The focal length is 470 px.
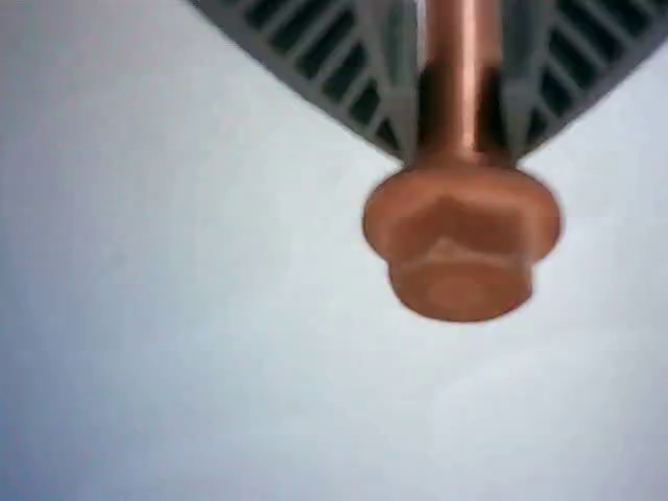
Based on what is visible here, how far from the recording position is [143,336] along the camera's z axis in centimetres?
20.5

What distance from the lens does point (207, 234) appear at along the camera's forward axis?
18.9cm

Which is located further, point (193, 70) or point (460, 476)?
point (460, 476)

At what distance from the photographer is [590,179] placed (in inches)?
7.12

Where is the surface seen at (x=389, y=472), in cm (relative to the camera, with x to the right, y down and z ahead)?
(3.3, 11.0, 23.1)

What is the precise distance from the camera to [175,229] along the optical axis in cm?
18.9

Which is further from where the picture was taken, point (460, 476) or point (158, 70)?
point (460, 476)

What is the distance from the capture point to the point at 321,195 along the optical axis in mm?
183

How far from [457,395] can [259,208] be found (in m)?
0.123

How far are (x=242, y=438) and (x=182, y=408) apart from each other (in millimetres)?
32

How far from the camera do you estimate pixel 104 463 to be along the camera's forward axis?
0.752 ft

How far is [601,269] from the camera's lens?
0.637ft

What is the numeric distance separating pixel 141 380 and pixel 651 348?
22.5cm

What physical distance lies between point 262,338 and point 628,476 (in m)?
0.193

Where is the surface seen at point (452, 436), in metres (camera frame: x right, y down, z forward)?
(0.061, 0.090, 0.224)

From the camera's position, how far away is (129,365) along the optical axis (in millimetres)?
211

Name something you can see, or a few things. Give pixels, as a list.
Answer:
- copper bolt [459, 241]
